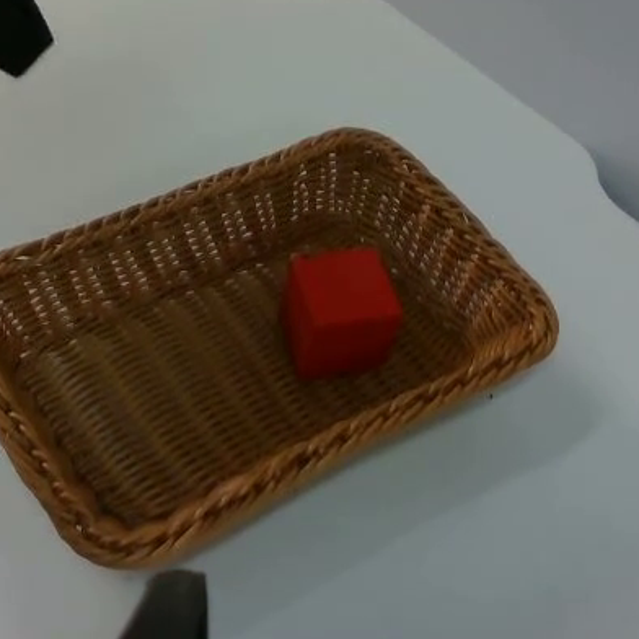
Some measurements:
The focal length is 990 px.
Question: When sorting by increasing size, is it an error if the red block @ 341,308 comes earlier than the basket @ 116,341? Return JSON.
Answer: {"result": "no"}

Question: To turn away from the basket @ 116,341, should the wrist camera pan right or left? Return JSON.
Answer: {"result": "right"}

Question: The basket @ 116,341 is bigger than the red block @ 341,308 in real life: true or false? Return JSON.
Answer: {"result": "true"}

